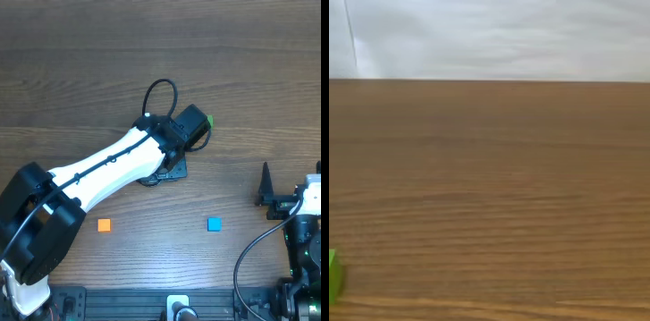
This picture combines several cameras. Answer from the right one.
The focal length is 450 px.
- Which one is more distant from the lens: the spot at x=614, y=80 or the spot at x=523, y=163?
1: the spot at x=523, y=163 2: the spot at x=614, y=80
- 2
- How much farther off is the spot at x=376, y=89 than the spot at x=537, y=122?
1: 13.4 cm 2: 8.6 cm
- 2
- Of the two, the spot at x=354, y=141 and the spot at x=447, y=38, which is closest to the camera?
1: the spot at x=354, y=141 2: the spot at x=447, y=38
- 1
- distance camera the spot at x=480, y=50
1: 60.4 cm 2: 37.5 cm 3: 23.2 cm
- 1
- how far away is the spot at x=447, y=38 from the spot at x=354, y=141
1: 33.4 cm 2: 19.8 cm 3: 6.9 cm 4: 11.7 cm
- 2
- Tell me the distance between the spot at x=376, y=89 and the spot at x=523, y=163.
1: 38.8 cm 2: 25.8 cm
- 2
